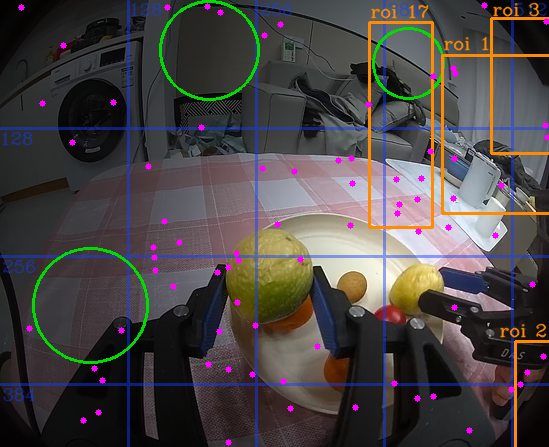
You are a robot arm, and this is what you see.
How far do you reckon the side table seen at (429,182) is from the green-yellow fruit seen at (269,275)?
Looks like 111.6 cm.
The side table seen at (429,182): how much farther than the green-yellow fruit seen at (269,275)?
It's 73.7 cm farther away.
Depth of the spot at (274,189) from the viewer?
I'd say 36.1 cm.
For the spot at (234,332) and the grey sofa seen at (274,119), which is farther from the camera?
It would be the grey sofa seen at (274,119).
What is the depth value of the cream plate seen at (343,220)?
26.8 cm.
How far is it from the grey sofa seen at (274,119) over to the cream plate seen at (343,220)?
107.9 cm
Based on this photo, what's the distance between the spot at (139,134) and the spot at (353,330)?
About 152.5 cm apart.
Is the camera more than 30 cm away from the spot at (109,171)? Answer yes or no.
Yes.
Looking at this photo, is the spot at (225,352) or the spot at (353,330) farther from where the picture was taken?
That's the spot at (225,352).
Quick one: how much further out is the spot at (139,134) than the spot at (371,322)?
By about 107.8 cm.
